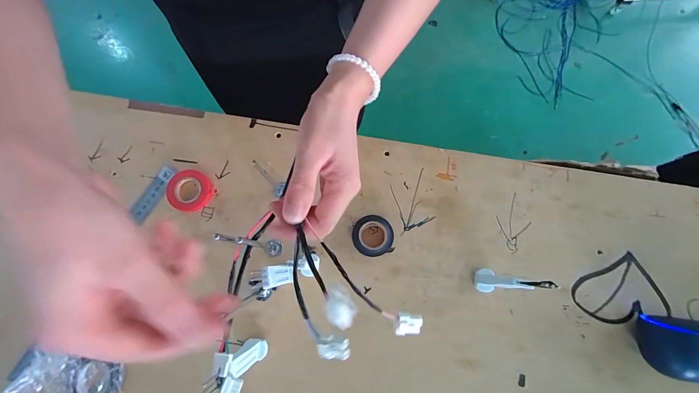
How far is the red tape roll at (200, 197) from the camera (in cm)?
42.5
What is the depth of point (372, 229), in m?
0.390
